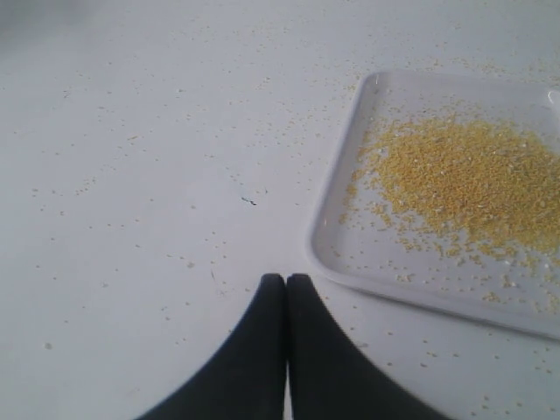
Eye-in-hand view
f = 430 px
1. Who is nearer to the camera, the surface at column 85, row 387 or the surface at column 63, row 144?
surface at column 85, row 387
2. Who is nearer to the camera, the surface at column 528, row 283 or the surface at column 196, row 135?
surface at column 528, row 283
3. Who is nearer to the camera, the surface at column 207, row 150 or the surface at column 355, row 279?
surface at column 355, row 279
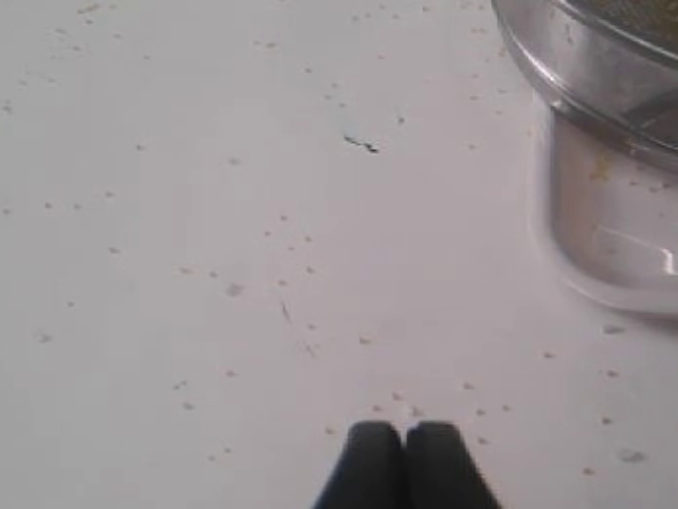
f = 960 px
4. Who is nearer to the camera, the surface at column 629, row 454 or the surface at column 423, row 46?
surface at column 629, row 454
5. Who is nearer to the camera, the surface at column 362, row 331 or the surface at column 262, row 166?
surface at column 362, row 331
